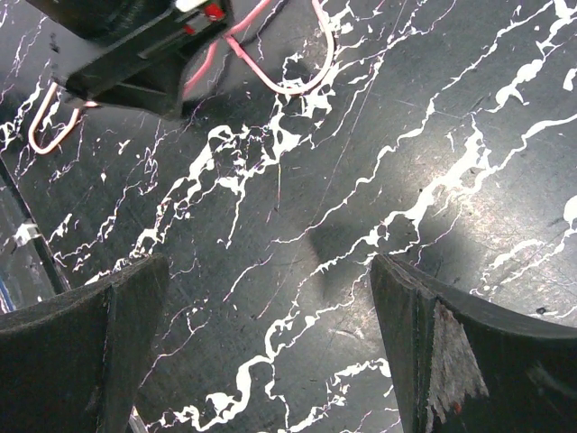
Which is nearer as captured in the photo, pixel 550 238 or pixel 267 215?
pixel 550 238

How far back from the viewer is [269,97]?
0.824ft

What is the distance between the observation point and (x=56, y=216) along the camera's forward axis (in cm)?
33.5

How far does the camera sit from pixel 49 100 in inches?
13.39

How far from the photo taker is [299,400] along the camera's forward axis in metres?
0.238

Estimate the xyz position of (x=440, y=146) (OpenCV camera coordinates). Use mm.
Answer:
(89, -43, 208)

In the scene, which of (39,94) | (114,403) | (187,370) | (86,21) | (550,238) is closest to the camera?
(114,403)

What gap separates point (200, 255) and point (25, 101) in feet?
0.862

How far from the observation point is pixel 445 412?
0.086m

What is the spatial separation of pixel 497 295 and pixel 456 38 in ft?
0.490

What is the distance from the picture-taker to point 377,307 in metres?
0.142

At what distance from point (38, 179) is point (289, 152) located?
0.269 m

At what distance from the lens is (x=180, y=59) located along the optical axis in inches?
8.25

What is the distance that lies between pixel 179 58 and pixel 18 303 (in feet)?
1.036

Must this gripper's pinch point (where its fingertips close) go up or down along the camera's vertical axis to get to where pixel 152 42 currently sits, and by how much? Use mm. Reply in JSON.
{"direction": "up", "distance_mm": 101}

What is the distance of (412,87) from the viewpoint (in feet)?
0.703

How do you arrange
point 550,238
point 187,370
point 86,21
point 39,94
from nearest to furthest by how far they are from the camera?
1. point 86,21
2. point 550,238
3. point 187,370
4. point 39,94

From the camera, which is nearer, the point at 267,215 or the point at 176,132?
the point at 267,215

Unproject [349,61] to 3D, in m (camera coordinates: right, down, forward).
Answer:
(0.039, -0.103, 0.229)

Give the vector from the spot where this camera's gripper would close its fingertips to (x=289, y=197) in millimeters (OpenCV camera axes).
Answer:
(9, -32, 94)

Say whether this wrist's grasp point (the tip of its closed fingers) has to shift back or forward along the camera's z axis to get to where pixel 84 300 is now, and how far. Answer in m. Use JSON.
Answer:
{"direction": "back", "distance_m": 0.061}

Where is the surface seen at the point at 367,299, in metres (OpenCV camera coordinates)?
(0.049, 0.050, 0.223)

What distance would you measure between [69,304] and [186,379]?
216mm

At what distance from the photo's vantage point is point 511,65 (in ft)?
0.638

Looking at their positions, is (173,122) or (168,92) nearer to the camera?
(168,92)

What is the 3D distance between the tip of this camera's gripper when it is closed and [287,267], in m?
0.096

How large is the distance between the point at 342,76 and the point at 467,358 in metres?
0.199
